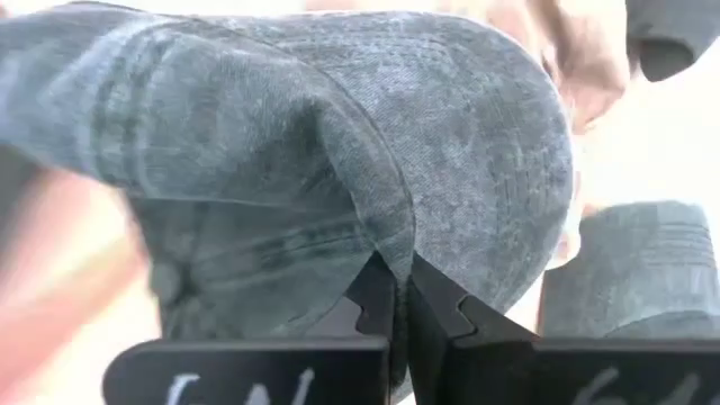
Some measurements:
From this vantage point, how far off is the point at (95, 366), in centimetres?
19.7 centimetres
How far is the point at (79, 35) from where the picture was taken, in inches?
4.5 inches
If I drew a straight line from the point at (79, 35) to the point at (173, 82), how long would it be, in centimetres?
3.7 centimetres
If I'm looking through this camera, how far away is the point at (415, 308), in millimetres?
80 millimetres
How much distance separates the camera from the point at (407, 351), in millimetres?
89 millimetres
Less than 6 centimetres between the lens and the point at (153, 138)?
no
